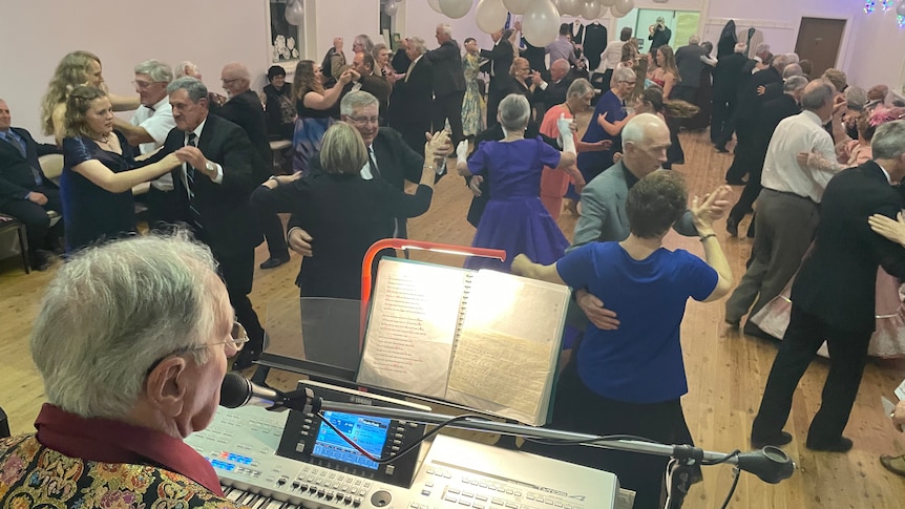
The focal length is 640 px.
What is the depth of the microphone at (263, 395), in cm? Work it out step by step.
Edge pixels: (220, 391), (321, 398)
Physical size parallel to the image plane ≈ 19.6 cm
Size in the image = sqrt((321 - 220)^2 + (398 - 391)^2) = 101 px
Depth = focal length * physical size / size in the image = 640 * 19.6 / 101 = 124.2 cm
